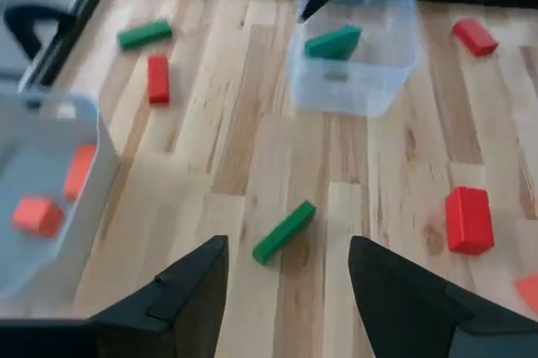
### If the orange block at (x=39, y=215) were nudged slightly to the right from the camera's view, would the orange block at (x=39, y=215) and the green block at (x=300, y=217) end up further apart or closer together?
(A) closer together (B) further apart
A

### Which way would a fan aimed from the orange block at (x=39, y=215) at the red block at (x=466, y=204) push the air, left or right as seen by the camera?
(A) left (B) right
B

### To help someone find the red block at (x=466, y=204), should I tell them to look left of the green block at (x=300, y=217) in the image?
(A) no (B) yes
A

